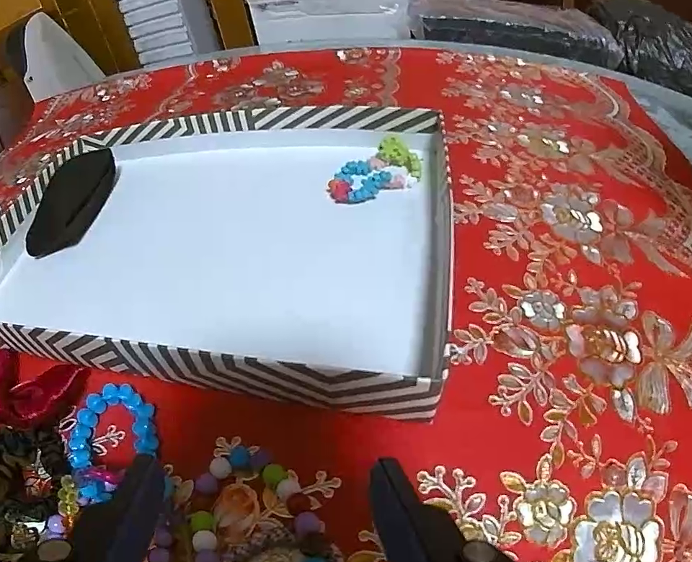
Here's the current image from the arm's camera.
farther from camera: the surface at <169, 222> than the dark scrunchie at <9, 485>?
Yes
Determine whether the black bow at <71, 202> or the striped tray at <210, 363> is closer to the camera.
The striped tray is the nearer one.
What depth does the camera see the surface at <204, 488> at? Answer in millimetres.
I'd say 161 millimetres.
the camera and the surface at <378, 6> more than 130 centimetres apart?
No
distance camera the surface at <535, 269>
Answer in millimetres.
The depth is 244 millimetres.
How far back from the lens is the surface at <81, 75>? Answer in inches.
Looks like 37.7 inches.
